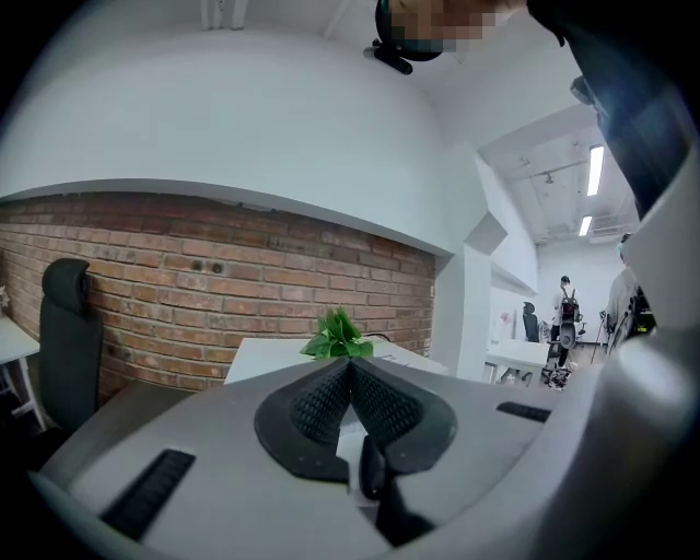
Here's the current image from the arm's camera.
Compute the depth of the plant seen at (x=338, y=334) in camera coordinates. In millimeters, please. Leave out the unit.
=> 309
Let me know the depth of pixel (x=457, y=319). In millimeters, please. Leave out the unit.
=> 788
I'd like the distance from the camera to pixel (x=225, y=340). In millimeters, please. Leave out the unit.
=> 448
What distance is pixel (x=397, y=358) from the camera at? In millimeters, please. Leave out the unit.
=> 366
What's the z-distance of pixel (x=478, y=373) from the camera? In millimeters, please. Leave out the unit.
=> 847
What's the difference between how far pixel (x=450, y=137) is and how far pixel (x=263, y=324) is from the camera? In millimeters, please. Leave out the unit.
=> 357
